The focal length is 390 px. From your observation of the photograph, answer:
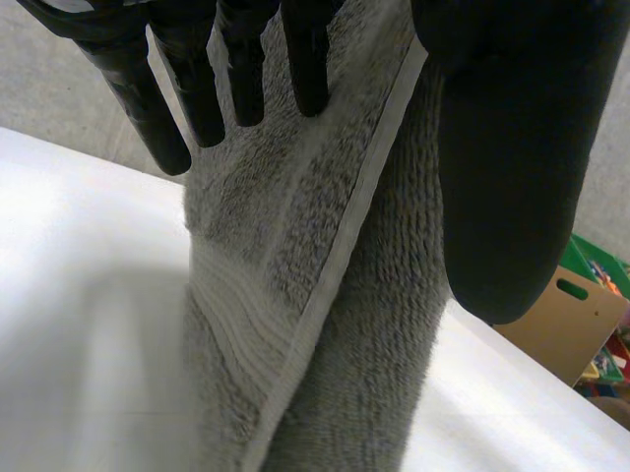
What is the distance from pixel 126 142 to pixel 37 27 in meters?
0.182

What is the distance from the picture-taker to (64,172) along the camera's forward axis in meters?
0.499

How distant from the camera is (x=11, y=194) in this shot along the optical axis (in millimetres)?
388

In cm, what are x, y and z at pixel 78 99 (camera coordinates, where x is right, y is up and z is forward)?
(-35.9, 21.1, 57.8)

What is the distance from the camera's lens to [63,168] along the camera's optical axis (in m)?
0.509

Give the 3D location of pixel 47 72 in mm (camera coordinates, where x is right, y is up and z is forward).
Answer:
(-386, 241, 550)

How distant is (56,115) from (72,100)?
0.106 feet

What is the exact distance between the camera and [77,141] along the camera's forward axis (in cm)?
59.9

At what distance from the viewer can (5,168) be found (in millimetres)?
431

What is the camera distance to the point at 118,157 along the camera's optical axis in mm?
633

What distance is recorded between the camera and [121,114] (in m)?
0.610

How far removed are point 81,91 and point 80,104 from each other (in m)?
0.019

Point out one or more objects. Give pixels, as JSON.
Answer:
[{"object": "flat woven hem", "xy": [335, 266]}]

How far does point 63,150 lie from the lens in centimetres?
57.5

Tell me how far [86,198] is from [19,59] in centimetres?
25.5
